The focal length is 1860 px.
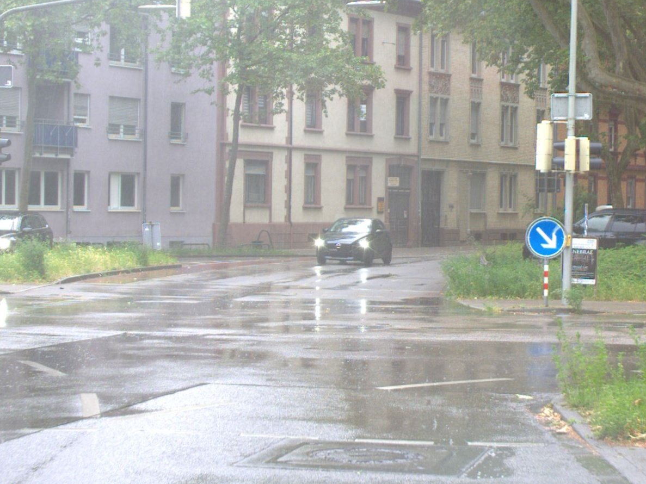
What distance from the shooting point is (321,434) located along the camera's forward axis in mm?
12317

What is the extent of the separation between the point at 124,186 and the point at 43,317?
37.3 meters

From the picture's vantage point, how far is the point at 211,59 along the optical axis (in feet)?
222

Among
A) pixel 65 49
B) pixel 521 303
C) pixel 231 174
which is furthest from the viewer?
pixel 231 174

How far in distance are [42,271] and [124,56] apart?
3230 cm

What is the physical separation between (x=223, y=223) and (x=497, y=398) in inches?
1798

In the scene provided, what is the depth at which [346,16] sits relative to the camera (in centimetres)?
6944

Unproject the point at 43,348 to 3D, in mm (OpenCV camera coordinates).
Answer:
(-4918, 1860, 32851)

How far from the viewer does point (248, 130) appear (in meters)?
76.4

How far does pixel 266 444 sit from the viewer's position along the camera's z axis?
1167 cm

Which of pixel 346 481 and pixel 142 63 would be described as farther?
pixel 142 63

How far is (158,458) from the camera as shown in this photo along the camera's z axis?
10846 mm

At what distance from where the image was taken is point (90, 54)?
2227 inches

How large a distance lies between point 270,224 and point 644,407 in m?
65.8

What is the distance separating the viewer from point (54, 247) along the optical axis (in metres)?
38.1

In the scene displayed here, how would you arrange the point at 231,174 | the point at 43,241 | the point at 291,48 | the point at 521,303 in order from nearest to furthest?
the point at 521,303, the point at 43,241, the point at 291,48, the point at 231,174

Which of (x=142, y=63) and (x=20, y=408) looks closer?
(x=20, y=408)

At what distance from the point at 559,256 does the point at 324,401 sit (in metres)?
16.7

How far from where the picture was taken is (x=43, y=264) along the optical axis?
38341mm

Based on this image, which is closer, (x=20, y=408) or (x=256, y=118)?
(x=20, y=408)

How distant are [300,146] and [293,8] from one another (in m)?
12.8

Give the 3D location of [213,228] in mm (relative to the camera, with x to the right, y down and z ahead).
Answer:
(-4410, -521, 74676)

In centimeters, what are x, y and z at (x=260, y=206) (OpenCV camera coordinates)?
(-259, -146, 7733)
